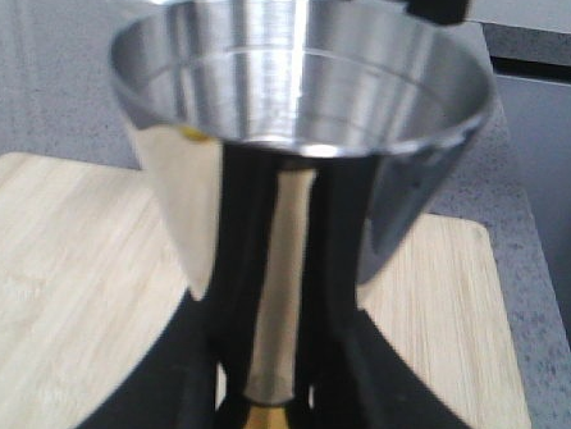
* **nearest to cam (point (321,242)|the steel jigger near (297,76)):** point (321,242)
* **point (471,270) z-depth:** 31.6 centimetres
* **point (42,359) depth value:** 25.1 centimetres
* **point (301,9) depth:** 10.9 centimetres
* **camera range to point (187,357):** 8.4 centimetres
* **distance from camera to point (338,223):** 6.9 centimetres
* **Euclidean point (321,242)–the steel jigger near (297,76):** 5.3 centimetres
